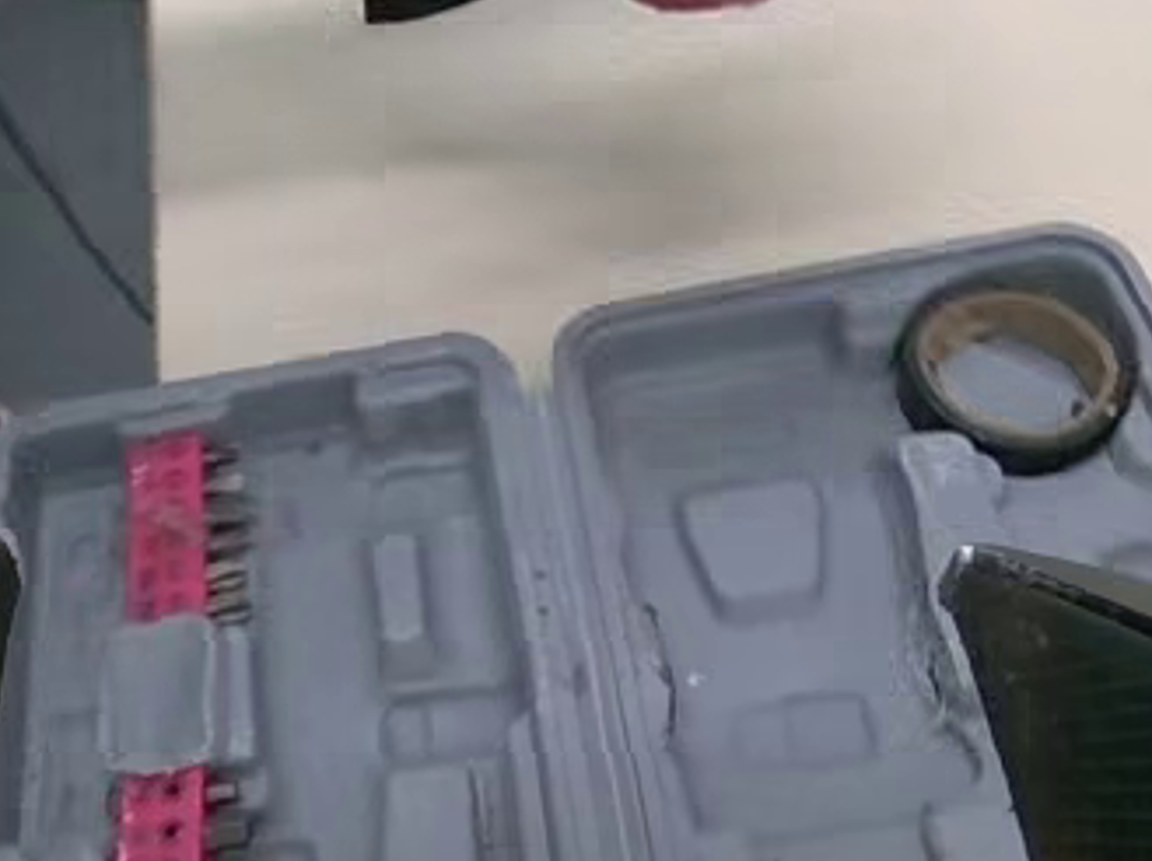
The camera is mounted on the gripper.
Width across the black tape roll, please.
0.044 meters
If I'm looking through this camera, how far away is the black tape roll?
0.276 meters
